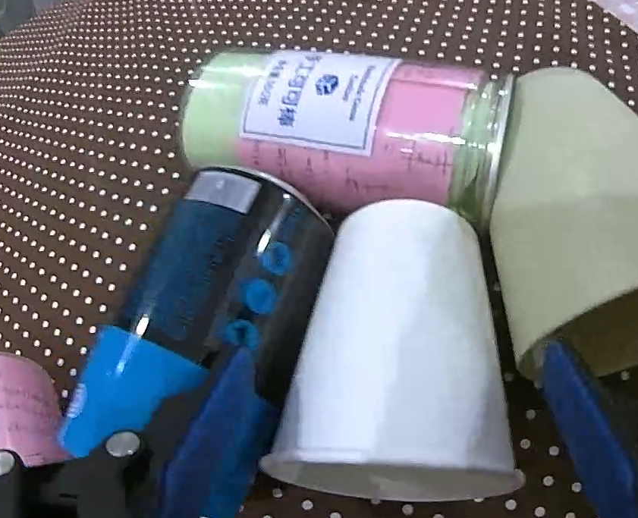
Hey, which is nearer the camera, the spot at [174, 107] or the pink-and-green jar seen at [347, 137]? The pink-and-green jar seen at [347, 137].
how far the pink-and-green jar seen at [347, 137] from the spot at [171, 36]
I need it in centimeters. Roughly 25.8 centimetres.
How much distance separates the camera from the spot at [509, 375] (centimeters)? Roughly 16.4 centimetres.
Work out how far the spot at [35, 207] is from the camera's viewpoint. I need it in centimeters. Roughly 26.8 centimetres.
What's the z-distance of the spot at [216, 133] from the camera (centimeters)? Roughly 18.2 centimetres.
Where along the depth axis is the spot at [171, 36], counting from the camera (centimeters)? Roughly 33.5 centimetres.
